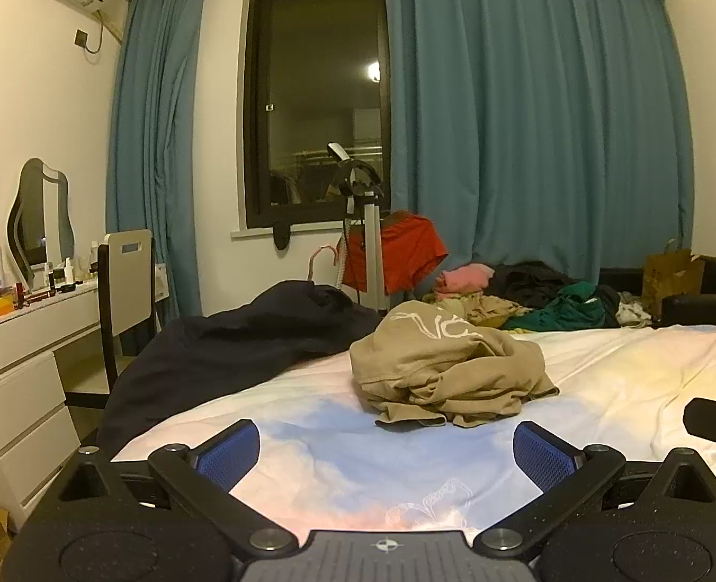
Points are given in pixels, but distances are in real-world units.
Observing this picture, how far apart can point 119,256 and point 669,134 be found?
2567 millimetres

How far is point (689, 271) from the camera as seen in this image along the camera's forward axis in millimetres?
1330

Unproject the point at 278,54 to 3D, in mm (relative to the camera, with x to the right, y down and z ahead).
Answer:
(-429, -1232, 1766)

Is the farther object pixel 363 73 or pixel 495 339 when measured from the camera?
pixel 363 73

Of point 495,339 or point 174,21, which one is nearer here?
point 495,339

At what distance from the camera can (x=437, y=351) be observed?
500mm

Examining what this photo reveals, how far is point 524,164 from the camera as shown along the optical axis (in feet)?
5.316

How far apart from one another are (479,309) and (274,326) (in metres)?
0.948

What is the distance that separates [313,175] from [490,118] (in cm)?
86.7

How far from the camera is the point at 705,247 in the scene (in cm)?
152.4

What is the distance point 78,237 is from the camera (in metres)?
1.440

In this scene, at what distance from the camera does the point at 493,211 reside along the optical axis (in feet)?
5.394

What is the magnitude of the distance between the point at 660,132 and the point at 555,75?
2.215ft

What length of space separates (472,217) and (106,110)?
1.853m

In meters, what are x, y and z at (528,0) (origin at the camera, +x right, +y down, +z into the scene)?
(0.795, -1.478, 1.442)

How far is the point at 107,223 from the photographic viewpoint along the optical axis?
1641 millimetres

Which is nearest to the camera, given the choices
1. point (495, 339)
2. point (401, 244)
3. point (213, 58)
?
point (495, 339)

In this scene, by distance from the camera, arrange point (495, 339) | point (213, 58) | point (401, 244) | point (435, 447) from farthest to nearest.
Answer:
point (213, 58)
point (401, 244)
point (495, 339)
point (435, 447)

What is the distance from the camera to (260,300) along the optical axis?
25.53 inches

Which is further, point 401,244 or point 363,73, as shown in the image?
point 363,73

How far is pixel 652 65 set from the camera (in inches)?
56.42

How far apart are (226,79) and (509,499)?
2.014 metres

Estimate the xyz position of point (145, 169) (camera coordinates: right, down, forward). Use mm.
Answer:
(-999, -586, 1616)
